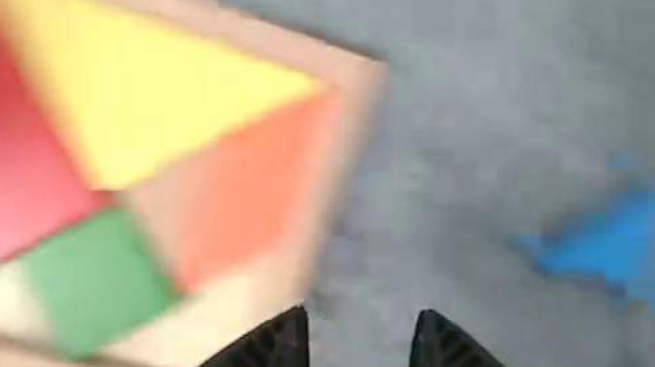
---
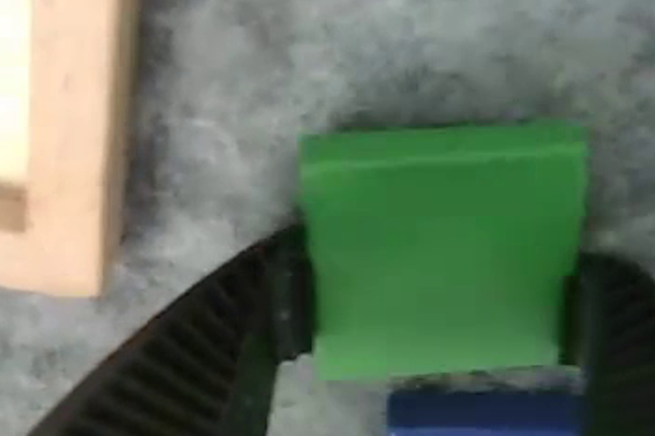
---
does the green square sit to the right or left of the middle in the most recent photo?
Right

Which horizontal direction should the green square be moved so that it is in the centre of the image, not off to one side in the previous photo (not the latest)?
Right

